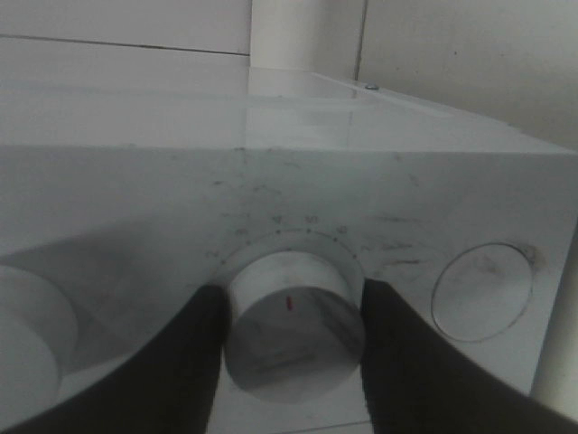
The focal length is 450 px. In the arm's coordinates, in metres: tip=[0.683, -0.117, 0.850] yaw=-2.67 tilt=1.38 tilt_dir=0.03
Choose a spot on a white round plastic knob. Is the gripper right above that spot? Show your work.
White round plastic knob: at (294, 347)
Spot straight below the gripper: (289, 317)
Gap right in the picture ~ 0.010 m
Gap up in the picture ~ -0.006 m
Picture right, in the arm's axes = (cos(yaw), sin(yaw)) = (cos(-2.67), sin(-2.67)) = (-0.891, -0.454)
Picture up, in the arm's axes = (-sin(yaw), cos(yaw)) = (0.454, -0.891)
Move = gap right * picture right + gap up * picture up = 0.010 * (-0.891, -0.454) + (-0.006) * (0.454, -0.891) = (-0.012, 0.001) m
Target = tip + move = (0.683, -0.117) + (-0.012, 0.001) = (0.671, -0.116) m
Distance to move = sqrt((-0.012)**2 + 0.001**2) = 0.012 m
Lined up (within 0.02 m)? 0.012 < 0.02, so yes
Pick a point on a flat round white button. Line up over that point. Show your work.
Flat round white button: at (480, 292)
Spot straight below the gripper: (289, 317)
Gap right in the picture ~ -0.007 m, after correcting for the viewing angle (in raw pixels, the point is right of the landing spot)
Gap up in the picture ~ 0.004 m
Picture right, in the arm's axes = (cos(yaw), sin(yaw)) = (cos(-2.67), sin(-2.67)) = (-0.891, -0.454)
Picture up, in the arm's axes = (-sin(yaw), cos(yaw)) = (0.454, -0.891)
Move = gap right * picture right + gap up * picture up = -0.007 * (-0.891, -0.454) + 0.004 * (0.454, -0.891) = (0.008, 0.000) m
Target = tip + move = (0.683, -0.117) + (0.008, 0.000) = (0.691, -0.117) m
Distance to move = sqrt(0.008**2 + 0.000**2) = 0.008 m
Lined up before the move (within 0.02 m)? 0.008 < 0.02, so yes
